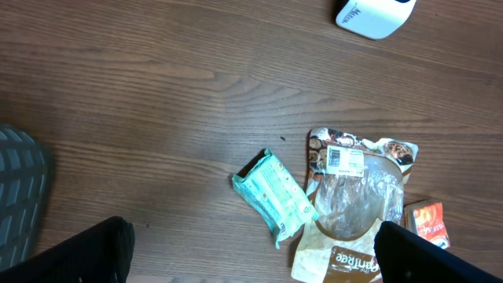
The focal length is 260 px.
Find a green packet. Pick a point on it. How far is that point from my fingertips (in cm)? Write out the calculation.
Where the fingertips would meet: pixel (249, 232), depth ≈ 9.5 cm
Green packet: pixel (269, 189), depth ≈ 34.0 cm
Forward = object depth - fingertip depth = 34.0 - 9.5 = 24.5 cm
Right of the fingertips ≈ 2.4 cm
Down from the fingertips ≈ 3.0 cm
Distance = √(forward² + right² + down²) = √(24.5² + 2.4² + 3.0²) = 24.8 cm
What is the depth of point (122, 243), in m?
0.092
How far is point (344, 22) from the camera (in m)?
0.378
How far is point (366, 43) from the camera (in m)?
0.404
